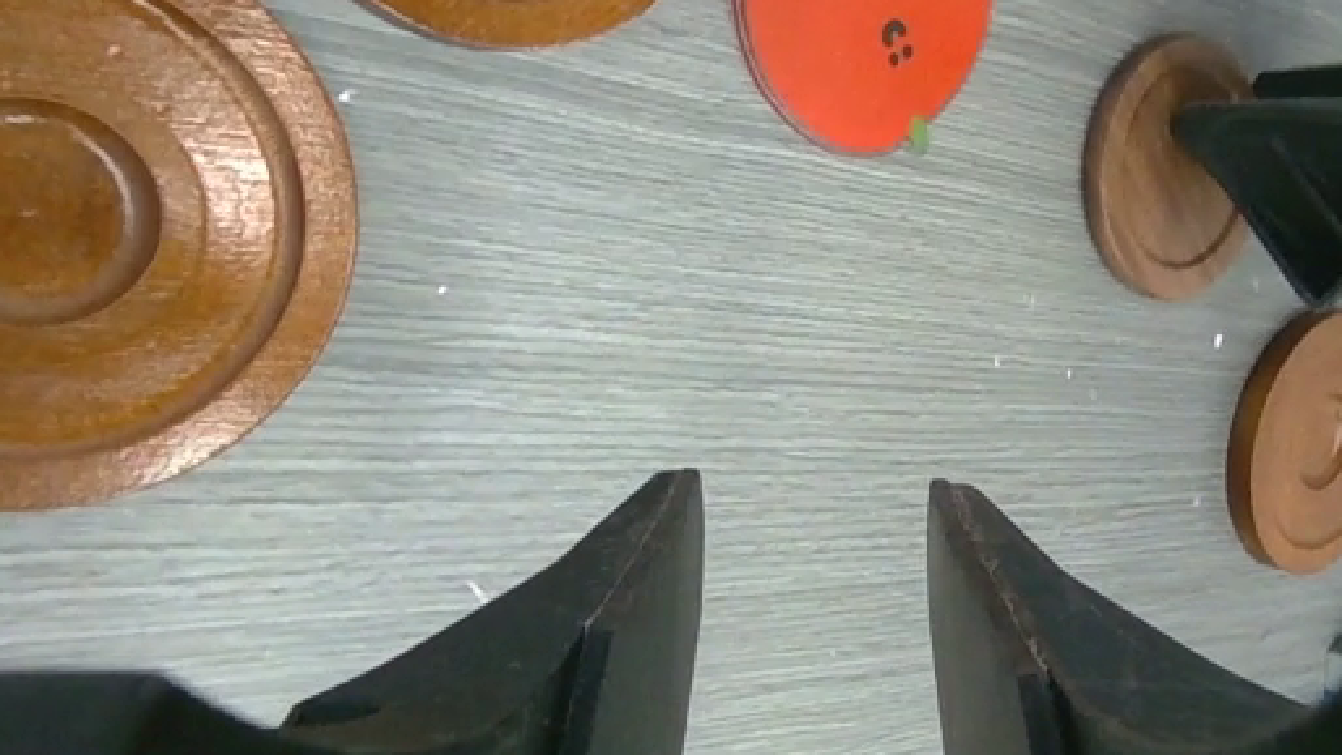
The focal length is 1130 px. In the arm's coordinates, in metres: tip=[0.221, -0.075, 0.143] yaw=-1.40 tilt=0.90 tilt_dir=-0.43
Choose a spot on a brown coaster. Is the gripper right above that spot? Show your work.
Brown coaster: pixel (43, 173)
Spot straight below the gripper: (469, 348)
Error right in the image ≈ -0.077 m
Error up in the image ≈ 0.040 m
Image right, in the arm's axes = (cos(yaw), sin(yaw)) = (cos(-1.40), sin(-1.40)) = (0.170, -0.985)
Image up, in the arm's axes = (-sin(yaw), cos(yaw)) = (0.985, 0.170)
Move = error right × image right + error up × image up = -0.077 × (0.170, -0.985) + 0.040 × (0.985, 0.170) = (0.026, 0.083) m
Goal = tip + move = (0.221, -0.075) + (0.026, 0.083) = (0.247, 0.008) m
Length of the move = √(0.026² + 0.083²) = 0.087 m
Lined up (within 0.02 m)? 0.087 ≥ 0.02, so no
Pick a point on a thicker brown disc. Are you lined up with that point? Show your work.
Thicker brown disc: pixel (1165, 220)
Spot straight below the gripper: (469, 348)
Error right in the image ≈ 0.237 m
Error up in the image ≈ 0.022 m
Image right, in the arm's axes = (cos(yaw), sin(yaw)) = (cos(-1.40), sin(-1.40)) = (0.170, -0.985)
Image up, in the arm's axes = (-sin(yaw), cos(yaw)) = (0.985, 0.170)
Move = error right × image right + error up × image up = 0.237 × (0.170, -0.985) + 0.022 × (0.985, 0.170) = (0.062, -0.230) m
Goal = tip + move = (0.221, -0.075) + (0.062, -0.230) = (0.283, -0.305) m
Length of the move = √(0.062² + (-0.230)²) = 0.238 m
Lined up (within 0.02 m)? 0.238 ≥ 0.02, so no
